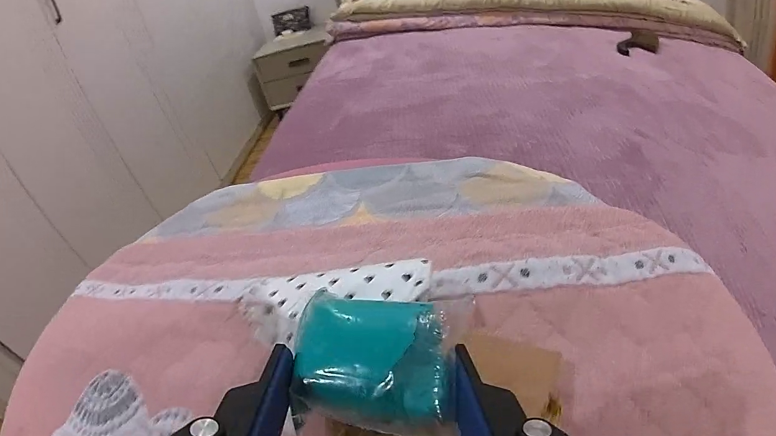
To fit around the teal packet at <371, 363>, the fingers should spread 47 mm.
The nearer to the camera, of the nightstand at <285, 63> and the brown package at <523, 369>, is the brown package.
